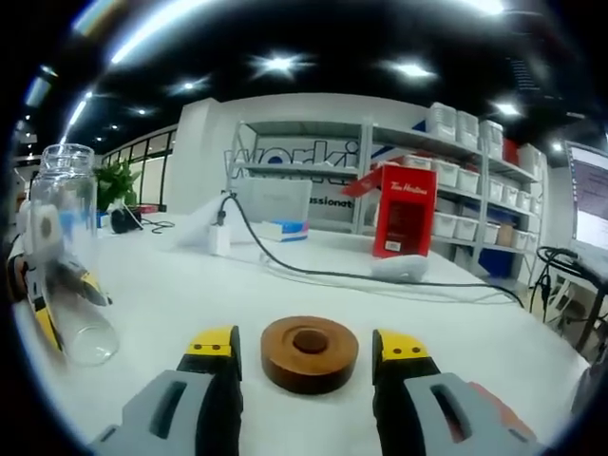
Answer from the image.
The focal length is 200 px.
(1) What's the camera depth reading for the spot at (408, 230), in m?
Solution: Around 0.51 m
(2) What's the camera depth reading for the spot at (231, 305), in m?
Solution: Around 0.23 m
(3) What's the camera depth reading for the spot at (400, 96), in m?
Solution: Around 2.25 m
